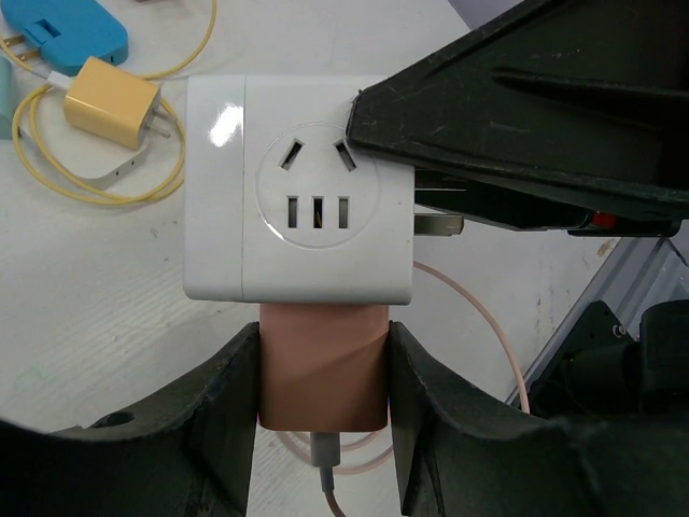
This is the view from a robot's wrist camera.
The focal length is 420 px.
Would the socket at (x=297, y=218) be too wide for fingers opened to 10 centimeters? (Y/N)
N.
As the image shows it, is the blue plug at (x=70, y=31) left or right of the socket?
left
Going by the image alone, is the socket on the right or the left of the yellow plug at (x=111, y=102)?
right
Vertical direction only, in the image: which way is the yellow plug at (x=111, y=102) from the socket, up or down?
up
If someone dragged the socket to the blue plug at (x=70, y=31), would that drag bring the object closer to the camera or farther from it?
farther
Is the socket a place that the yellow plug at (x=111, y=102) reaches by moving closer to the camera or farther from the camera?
closer
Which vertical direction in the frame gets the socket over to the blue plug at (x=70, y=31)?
up
